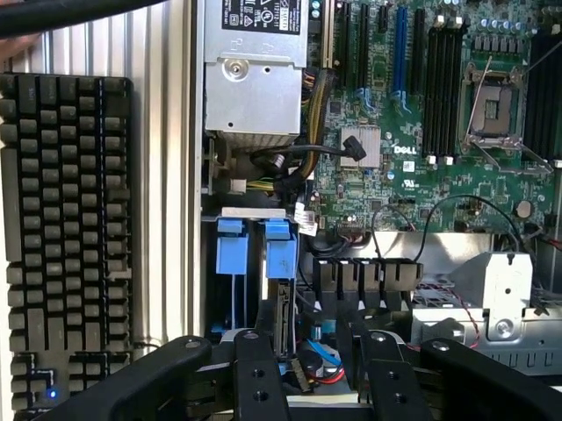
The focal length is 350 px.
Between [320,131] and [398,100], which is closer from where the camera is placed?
[320,131]

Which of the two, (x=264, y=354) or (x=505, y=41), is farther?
(x=505, y=41)

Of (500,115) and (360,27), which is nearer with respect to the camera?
(360,27)

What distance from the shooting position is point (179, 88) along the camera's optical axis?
377mm

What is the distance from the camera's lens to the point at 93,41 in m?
0.365

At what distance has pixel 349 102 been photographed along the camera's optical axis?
0.381 meters

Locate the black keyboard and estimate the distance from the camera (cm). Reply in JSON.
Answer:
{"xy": [66, 238], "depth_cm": 35.4}

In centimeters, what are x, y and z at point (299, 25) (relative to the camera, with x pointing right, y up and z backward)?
(1.3, 12.3, -22.4)

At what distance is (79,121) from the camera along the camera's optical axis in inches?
13.35

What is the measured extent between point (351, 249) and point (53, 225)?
32.0 cm

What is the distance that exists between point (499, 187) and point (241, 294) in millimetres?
333

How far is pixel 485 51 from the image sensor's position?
1.276 feet

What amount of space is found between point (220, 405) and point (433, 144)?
0.371 metres

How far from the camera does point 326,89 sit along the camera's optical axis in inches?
11.59

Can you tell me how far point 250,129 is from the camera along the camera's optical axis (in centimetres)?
22.7

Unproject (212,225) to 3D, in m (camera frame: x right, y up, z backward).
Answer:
(-0.049, -0.008, -0.245)

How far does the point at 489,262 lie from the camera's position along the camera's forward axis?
325 mm

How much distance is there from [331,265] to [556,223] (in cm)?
30.2
